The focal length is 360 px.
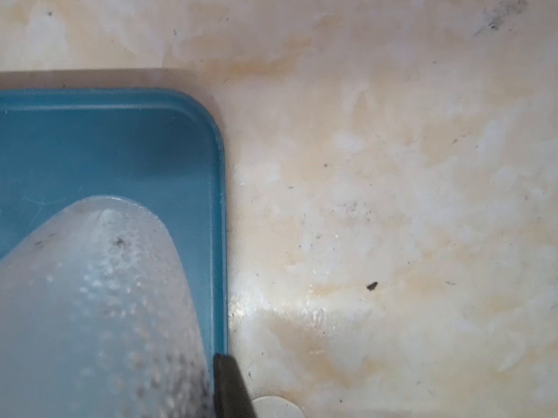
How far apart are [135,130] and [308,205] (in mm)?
111

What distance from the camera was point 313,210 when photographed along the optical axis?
0.739ft

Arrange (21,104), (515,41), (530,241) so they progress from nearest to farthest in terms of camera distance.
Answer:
(21,104) → (515,41) → (530,241)

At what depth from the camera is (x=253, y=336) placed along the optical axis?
23.8cm

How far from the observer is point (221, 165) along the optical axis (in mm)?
201

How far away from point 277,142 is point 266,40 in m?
0.054

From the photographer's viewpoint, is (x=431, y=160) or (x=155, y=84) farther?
(x=431, y=160)

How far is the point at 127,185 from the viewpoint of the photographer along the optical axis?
0.201 meters

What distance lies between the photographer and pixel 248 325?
235 mm

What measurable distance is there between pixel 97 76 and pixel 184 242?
10.7 centimetres

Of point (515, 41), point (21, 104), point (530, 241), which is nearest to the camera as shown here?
point (21, 104)

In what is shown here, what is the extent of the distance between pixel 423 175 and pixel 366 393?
0.445ft

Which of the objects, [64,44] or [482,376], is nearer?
[64,44]

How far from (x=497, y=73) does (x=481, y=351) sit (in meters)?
0.157

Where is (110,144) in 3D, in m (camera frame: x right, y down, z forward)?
(-0.099, -0.035, 0.194)

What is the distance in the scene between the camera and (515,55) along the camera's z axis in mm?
223

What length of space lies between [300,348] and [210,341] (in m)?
0.058

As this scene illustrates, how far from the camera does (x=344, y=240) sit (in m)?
0.232

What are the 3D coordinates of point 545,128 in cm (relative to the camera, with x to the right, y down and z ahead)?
(14.3, -4.3, 23.4)

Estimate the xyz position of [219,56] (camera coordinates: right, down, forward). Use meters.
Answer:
(-0.034, -0.081, 0.198)

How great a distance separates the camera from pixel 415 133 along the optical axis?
224mm

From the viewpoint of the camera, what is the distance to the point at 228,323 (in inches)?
9.17

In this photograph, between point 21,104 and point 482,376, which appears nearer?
point 21,104
